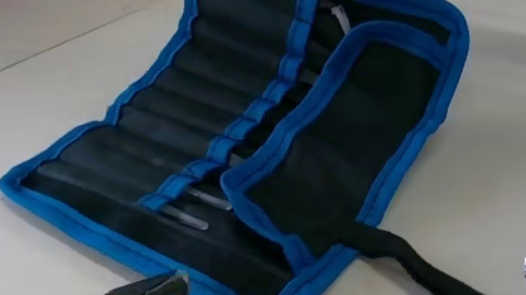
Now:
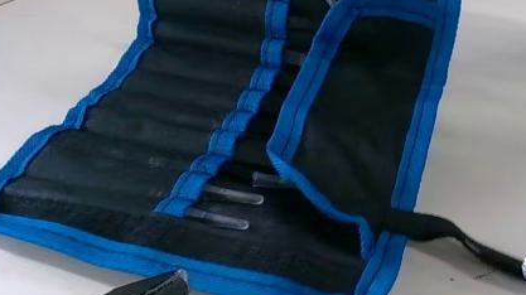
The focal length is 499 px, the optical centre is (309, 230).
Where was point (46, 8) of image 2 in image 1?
[128, 34]
